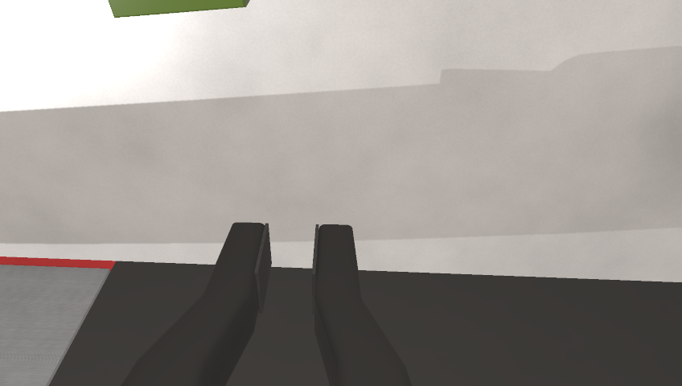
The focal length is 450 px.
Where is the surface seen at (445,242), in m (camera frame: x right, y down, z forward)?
(0.060, 0.028, 0.257)

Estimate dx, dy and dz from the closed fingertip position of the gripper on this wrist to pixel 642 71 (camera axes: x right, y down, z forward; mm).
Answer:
(146, -68, 60)

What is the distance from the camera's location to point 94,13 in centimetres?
18.1

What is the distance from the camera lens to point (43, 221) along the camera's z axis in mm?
246

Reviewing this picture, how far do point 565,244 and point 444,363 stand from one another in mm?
371

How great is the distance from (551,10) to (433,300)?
533 mm

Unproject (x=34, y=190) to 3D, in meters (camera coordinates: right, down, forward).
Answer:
(-0.158, -0.001, 0.234)

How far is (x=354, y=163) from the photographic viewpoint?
0.225 metres

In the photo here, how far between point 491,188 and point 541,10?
0.089m

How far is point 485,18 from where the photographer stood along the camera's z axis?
0.183m

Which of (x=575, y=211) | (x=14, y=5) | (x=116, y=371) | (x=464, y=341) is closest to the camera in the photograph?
(x=14, y=5)

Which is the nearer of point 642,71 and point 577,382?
point 642,71

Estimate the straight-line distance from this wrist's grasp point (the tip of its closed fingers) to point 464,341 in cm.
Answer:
53.6

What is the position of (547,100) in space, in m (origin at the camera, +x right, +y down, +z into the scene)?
(0.093, -0.042, 0.205)

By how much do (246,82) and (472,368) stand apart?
0.508 meters

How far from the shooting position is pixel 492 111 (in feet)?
0.682

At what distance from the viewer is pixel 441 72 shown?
0.645 feet

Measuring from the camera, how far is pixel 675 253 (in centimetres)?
26.4

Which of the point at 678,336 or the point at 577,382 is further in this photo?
the point at 678,336

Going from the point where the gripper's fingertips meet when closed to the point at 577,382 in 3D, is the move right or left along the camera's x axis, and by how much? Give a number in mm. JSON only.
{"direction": "right", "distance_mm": 312}

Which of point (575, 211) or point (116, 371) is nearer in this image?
point (575, 211)

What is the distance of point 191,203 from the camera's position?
23.9cm

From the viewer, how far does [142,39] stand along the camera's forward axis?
18.7 centimetres

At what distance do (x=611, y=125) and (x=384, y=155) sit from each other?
0.352ft

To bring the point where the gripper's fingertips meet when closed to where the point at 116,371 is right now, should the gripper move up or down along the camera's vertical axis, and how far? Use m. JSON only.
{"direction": "down", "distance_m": 0.199}

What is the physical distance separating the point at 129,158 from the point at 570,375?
0.585 meters

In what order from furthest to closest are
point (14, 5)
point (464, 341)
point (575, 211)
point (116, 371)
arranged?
point (464, 341), point (116, 371), point (575, 211), point (14, 5)
